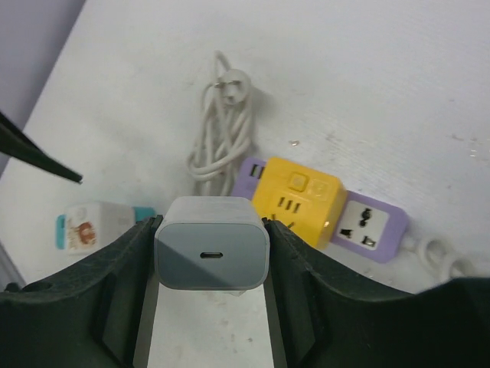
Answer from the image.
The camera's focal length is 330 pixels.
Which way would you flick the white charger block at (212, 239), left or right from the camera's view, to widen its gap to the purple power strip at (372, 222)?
left
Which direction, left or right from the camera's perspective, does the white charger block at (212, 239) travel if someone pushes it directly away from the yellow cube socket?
left
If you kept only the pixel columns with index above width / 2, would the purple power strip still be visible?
yes
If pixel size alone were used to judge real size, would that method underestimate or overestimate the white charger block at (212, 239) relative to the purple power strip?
overestimate
